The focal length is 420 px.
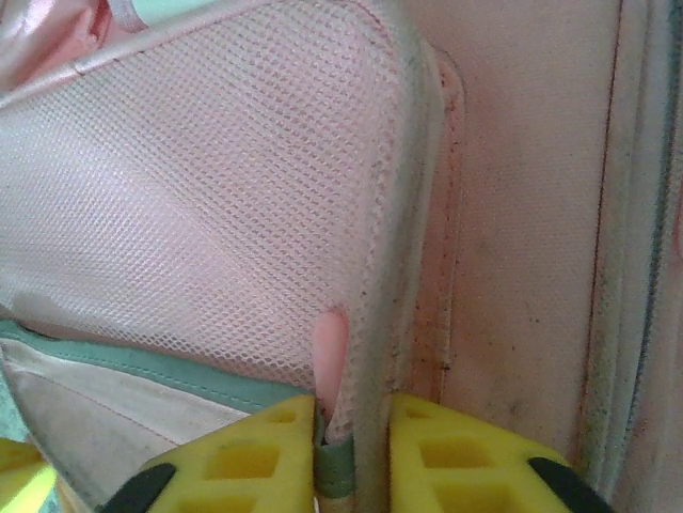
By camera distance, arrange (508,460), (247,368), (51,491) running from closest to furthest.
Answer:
(508,460) < (247,368) < (51,491)

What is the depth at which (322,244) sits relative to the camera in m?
0.096

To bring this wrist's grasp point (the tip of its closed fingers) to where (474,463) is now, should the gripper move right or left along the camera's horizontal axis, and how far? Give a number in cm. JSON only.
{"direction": "right", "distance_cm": 2.1}

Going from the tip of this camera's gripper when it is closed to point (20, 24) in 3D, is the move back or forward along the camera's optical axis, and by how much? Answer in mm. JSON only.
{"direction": "forward", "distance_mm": 51}

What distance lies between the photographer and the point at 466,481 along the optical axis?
2.32 inches

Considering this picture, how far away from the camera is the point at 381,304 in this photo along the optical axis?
0.082 m

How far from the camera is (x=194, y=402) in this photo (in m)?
0.123

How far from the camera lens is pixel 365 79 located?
0.284ft

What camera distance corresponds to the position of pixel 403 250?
0.274 ft

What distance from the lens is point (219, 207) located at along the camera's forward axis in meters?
0.108

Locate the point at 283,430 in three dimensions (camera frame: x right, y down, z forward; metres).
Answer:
(-0.011, 0.031, 0.073)

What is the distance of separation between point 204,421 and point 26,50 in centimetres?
14.4

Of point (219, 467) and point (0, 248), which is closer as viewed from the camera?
point (219, 467)

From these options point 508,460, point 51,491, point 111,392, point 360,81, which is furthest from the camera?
point 51,491

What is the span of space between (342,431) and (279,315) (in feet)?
0.112

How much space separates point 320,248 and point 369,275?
19 mm

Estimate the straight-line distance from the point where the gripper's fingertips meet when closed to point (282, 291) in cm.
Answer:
3.3

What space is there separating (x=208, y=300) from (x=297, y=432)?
54 mm

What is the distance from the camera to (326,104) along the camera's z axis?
9.3cm

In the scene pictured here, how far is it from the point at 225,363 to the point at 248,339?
1.3cm

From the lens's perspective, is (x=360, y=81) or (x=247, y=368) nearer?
(x=360, y=81)

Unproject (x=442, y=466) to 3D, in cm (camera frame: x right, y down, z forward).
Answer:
(1.7, 3.7, 7.2)

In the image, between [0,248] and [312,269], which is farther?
[0,248]

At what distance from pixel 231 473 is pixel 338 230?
2.04 inches

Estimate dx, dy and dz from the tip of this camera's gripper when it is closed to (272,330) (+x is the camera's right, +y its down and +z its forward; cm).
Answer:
(-1.9, -1.7, 1.1)

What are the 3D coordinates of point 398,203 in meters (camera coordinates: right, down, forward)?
(0.011, -0.010, 0.082)

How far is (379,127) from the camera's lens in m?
0.085
